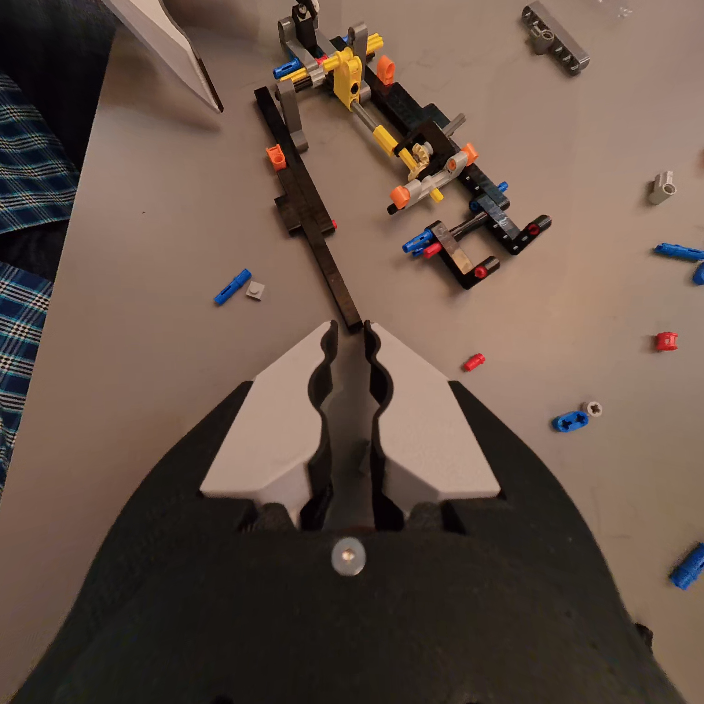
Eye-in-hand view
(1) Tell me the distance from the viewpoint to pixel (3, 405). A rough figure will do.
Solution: about 17 cm
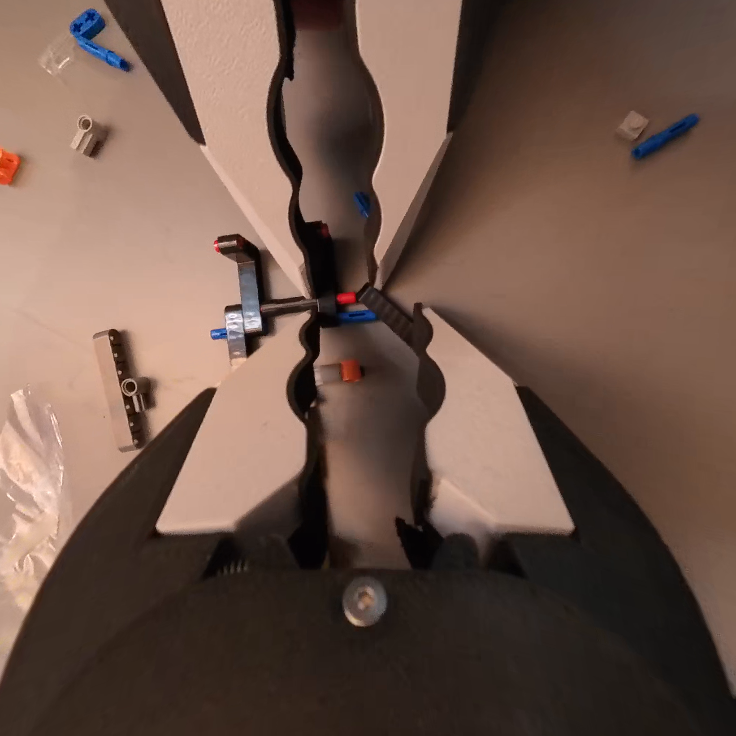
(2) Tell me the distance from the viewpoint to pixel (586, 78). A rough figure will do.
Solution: about 14 cm
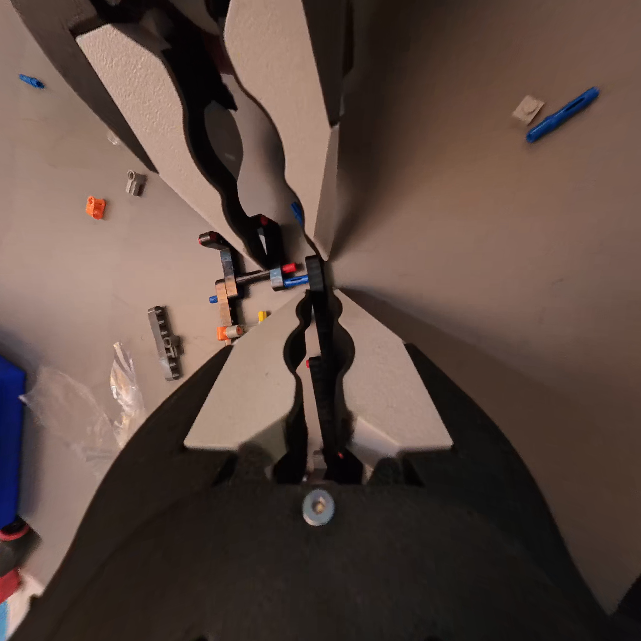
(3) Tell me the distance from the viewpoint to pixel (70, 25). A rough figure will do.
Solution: about 8 cm
